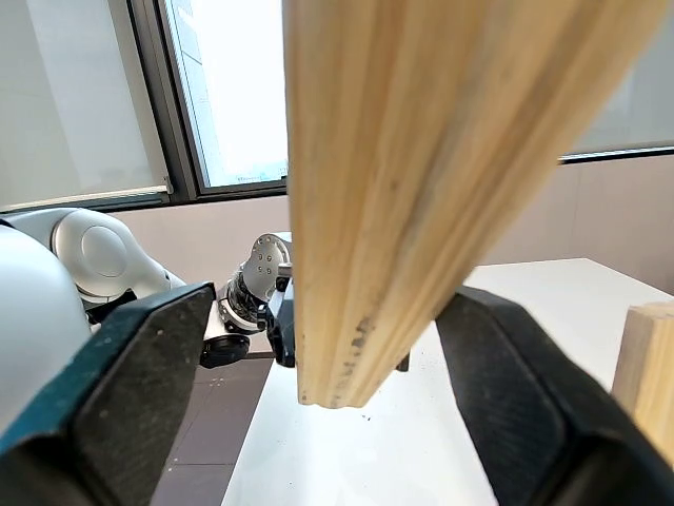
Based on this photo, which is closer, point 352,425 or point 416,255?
point 416,255

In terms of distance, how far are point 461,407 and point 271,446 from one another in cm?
37.6

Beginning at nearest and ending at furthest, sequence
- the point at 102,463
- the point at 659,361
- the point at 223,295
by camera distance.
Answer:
the point at 102,463 → the point at 659,361 → the point at 223,295

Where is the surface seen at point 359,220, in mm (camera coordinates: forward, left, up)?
(70, -6, 11)

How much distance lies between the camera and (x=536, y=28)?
0.153 feet

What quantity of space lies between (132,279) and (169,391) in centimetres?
24.1

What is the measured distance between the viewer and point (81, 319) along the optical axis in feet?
0.691

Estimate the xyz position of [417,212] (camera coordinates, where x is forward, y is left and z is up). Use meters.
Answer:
(0.067, -0.018, 0.012)

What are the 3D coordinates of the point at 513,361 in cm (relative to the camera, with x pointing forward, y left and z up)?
(6.1, -3.4, -1.7)

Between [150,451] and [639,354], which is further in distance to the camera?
[639,354]

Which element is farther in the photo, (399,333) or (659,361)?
(659,361)

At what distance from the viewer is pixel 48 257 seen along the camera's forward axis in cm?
19.8

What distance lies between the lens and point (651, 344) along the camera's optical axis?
0.540 ft

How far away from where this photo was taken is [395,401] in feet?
1.432

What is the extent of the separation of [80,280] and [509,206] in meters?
0.278

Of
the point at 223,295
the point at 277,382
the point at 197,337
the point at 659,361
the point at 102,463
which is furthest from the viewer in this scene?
the point at 277,382

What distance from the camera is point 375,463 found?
0.355 m

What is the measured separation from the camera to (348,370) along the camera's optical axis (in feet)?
0.386

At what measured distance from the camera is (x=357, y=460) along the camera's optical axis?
36.0 cm

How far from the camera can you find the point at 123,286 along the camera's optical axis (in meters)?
0.267

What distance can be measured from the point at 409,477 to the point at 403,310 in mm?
326

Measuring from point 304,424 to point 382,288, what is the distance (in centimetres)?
39.2

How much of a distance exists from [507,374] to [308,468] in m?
0.365
